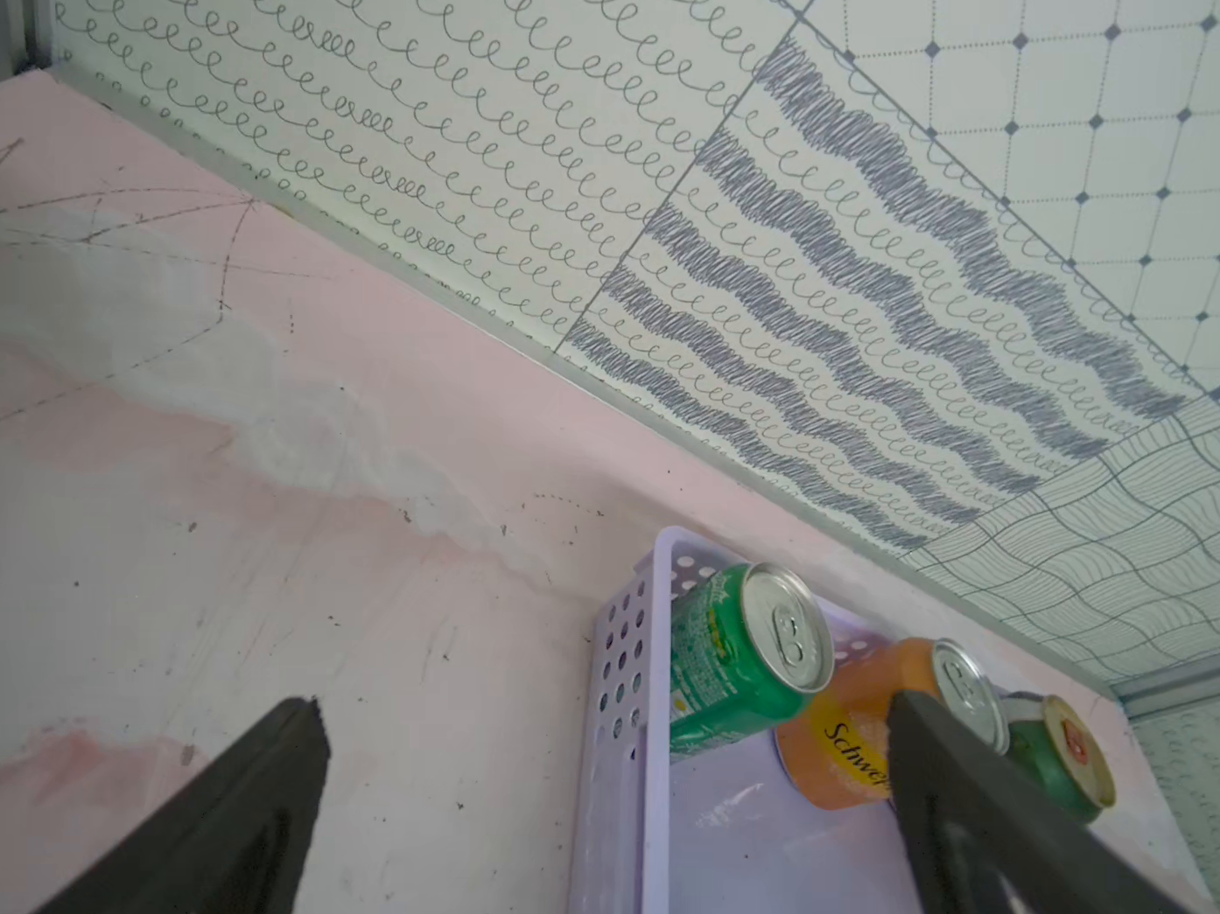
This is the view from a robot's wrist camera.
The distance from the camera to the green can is 0.25m.
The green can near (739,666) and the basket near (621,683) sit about 0.07m from each other.
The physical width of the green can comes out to 0.07m.
